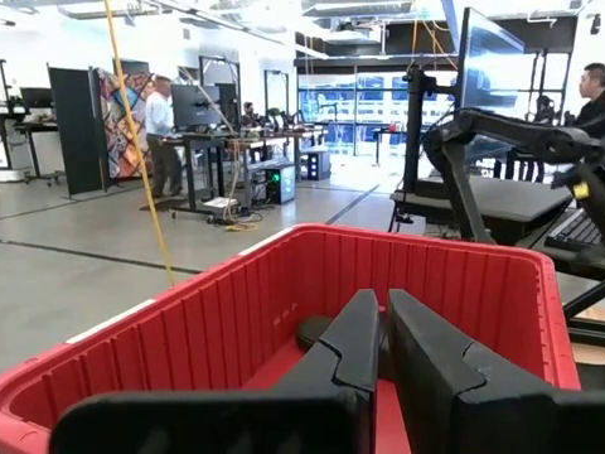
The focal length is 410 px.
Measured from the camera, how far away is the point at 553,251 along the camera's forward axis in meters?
1.024

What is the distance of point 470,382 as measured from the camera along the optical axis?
0.058 metres

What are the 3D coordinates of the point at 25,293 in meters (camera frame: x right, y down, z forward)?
(-1.921, 0.463, 3.023)

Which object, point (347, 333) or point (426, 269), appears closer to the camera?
point (347, 333)

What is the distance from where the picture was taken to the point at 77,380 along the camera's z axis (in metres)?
0.382

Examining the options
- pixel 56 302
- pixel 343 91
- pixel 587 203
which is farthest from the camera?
pixel 343 91

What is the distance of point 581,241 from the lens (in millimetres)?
1017

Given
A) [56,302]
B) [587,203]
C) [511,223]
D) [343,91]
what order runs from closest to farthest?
[587,203] < [511,223] < [56,302] < [343,91]

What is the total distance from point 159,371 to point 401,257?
0.412 meters

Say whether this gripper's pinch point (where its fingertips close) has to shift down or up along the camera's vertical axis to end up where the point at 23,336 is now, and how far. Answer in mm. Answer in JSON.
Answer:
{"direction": "down", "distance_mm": 606}

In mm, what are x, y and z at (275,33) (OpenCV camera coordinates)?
(-376, -2768, 5911)

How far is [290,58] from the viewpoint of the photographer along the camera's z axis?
19.771ft

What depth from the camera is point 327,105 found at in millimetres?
5979

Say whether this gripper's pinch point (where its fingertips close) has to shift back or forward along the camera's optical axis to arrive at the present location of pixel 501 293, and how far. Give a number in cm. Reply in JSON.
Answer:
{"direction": "forward", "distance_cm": 52.2}

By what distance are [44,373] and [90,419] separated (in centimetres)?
38.8

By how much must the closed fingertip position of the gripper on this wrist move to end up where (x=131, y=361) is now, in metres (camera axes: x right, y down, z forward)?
(-0.193, 0.117, 0.323)

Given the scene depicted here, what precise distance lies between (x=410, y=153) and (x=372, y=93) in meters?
4.712

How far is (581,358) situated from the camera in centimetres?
68.3

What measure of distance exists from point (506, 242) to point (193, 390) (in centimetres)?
97.6

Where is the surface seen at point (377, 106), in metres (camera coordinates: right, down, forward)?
(1.079, -1.722, 5.780)

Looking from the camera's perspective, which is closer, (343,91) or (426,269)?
(426,269)

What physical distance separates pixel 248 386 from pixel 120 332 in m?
0.241

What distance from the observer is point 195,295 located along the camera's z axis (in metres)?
0.505

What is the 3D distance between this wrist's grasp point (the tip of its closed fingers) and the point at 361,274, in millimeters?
624

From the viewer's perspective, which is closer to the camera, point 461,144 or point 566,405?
point 566,405

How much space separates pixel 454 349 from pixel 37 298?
134.88 inches

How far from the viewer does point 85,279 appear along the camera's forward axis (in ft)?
10.655
